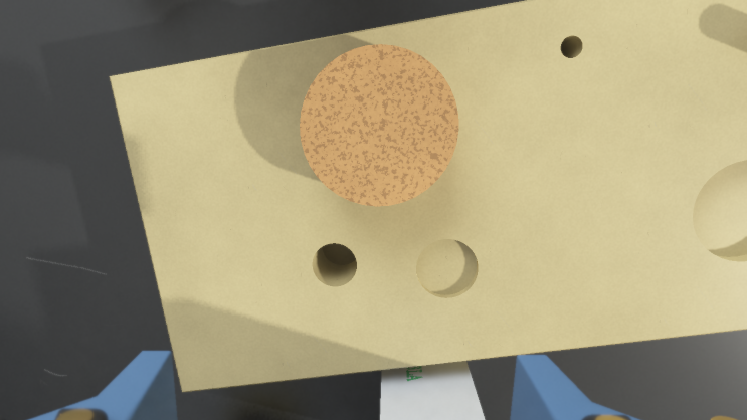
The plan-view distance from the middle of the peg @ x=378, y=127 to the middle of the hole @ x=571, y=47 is 59 mm.
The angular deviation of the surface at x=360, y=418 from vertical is 90°.
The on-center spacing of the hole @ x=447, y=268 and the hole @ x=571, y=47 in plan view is 74 mm.
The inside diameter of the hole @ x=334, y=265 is 15 mm.
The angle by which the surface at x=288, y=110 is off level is 0°.
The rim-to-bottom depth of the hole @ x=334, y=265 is 28 mm.
